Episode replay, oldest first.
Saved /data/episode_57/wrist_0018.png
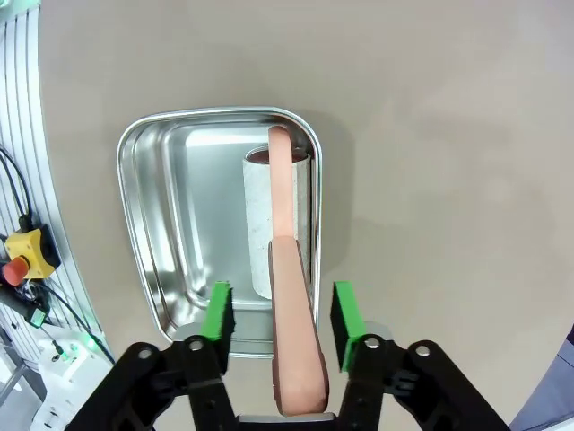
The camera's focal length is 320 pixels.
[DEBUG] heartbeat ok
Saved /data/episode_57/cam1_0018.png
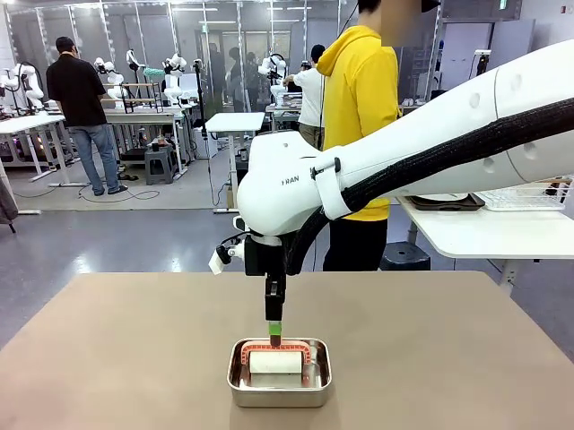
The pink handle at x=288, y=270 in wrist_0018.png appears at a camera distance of fourteen centimetres.
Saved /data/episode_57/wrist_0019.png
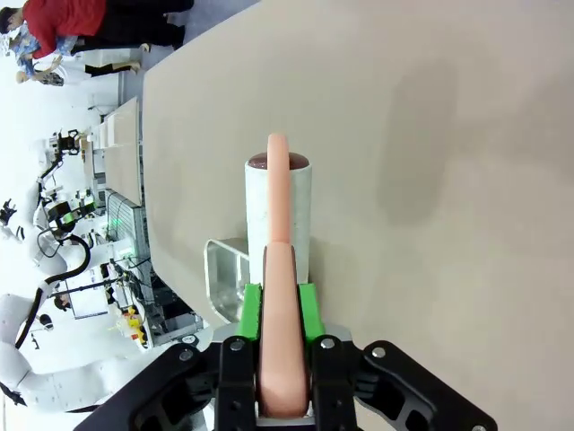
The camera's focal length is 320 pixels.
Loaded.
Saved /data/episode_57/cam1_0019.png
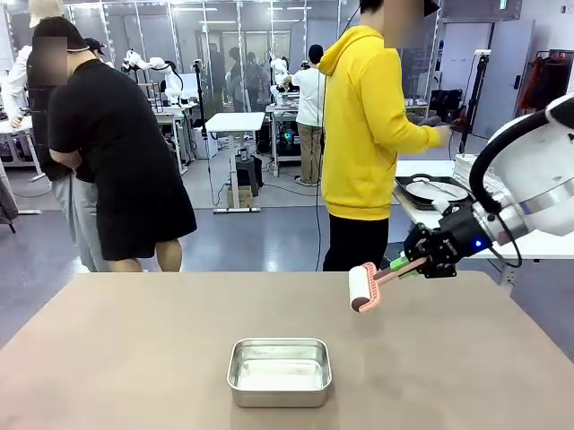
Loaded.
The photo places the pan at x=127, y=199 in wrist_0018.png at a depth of twenty centimetres.
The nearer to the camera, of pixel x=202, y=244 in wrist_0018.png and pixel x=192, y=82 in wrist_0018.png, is pixel x=192, y=82 in wrist_0018.png.
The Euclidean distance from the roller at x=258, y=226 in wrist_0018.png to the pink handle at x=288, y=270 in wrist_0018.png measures seven centimetres.
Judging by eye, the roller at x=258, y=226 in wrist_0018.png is twenty-one centimetres from the camera.
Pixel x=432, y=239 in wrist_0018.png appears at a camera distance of twenty-six centimetres.
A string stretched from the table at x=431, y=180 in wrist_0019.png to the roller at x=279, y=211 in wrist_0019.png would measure seventeen centimetres.
